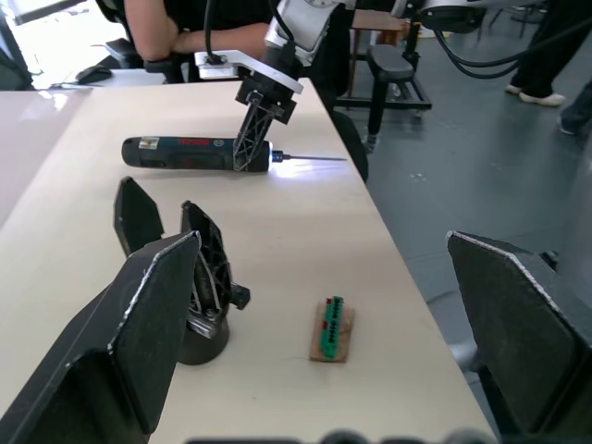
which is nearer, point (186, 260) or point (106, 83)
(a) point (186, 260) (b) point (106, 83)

(a)

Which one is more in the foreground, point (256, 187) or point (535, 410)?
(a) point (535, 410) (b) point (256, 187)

(a)

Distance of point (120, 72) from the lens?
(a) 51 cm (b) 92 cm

(b)

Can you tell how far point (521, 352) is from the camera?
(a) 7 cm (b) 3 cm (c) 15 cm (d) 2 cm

(a)

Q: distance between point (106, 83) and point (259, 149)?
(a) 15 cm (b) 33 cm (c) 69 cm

(c)

